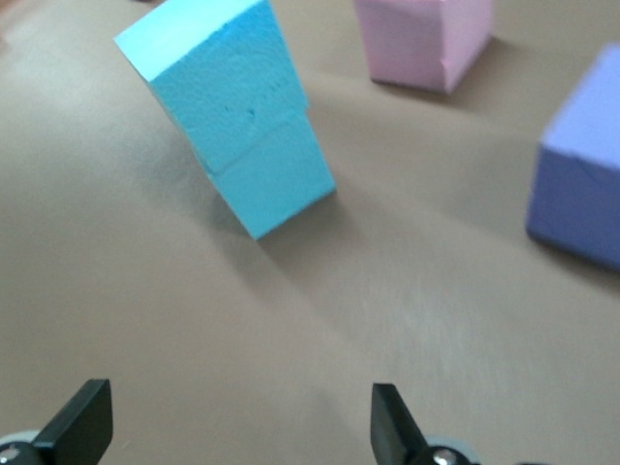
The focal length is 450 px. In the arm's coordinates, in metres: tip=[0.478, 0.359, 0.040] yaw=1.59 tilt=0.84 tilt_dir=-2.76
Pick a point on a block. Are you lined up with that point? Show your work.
Block: at (424, 5)
Where the gripper would land if lowered vertically: (295, 425)
Gap right in the picture ≈ 0.109 m
Gap up in the picture ≈ 0.198 m
Picture right, in the arm's axes = (cos(yaw), sin(yaw)) = (cos(1.59), sin(1.59)) = (-0.019, 1.000)
Picture up, in the arm's axes = (-sin(yaw), cos(yaw)) = (-1.000, -0.019)
Move = gap right × picture right + gap up × picture up = 0.109 × (-0.019, 1.000) + 0.198 × (-1.000, -0.019) = (-0.200, 0.105) m
New position = tip + move = (0.478, 0.359) + (-0.200, 0.105) = (0.278, 0.464) m
Distance to move = √((-0.200)² + 0.105²) = 0.226 m
Lined up (within 0.02 m)? 0.226 ≥ 0.02, so no
